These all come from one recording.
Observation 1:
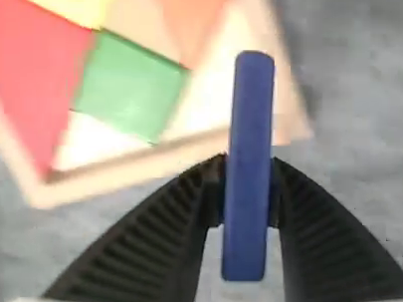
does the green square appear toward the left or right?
left
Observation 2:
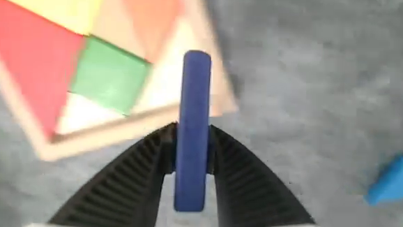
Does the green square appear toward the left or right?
left
